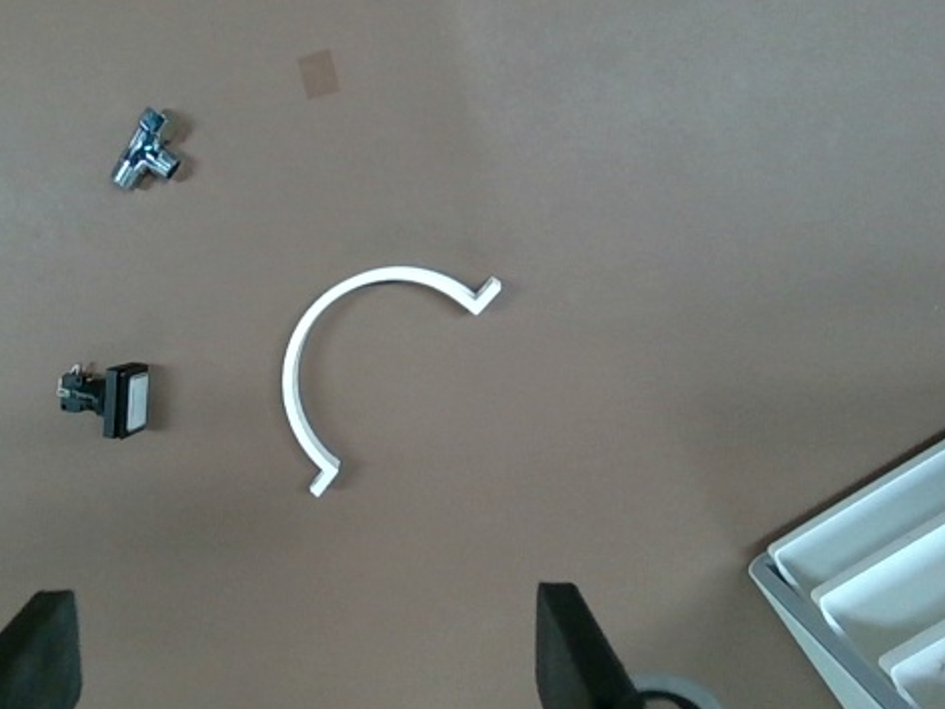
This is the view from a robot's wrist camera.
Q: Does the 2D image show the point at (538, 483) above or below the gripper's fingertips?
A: Above.
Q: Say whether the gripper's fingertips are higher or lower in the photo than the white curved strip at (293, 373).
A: Lower.
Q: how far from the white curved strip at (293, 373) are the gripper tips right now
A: Approx. 38.4 cm.
